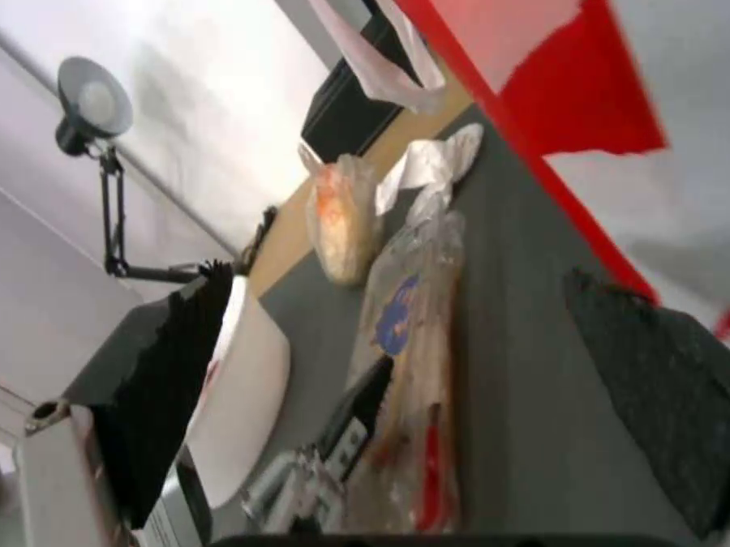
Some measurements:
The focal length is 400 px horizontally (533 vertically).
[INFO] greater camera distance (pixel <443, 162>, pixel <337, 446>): Pixel <443, 162>.
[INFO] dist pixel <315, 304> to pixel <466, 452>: 0.328 m.
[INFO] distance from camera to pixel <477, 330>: 0.293 m.
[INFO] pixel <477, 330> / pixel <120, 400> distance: 0.254 m.
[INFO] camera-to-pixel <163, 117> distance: 0.944 m.
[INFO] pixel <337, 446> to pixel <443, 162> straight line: 0.236 m.
